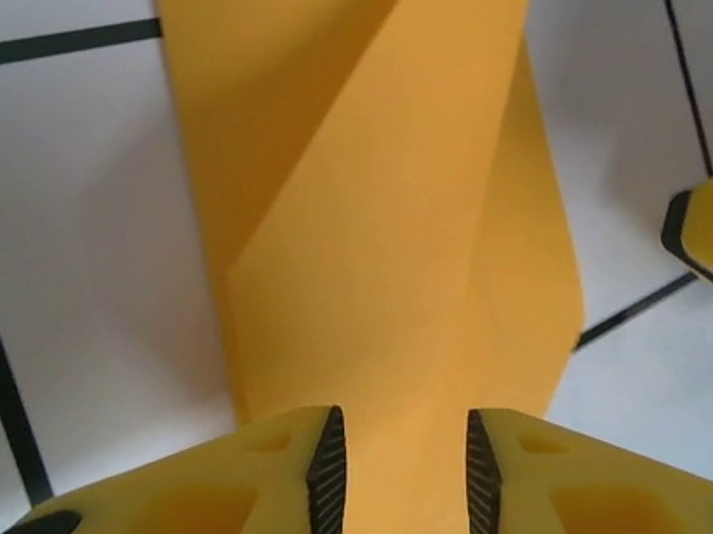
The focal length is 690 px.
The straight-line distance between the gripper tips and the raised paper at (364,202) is 2 inches.
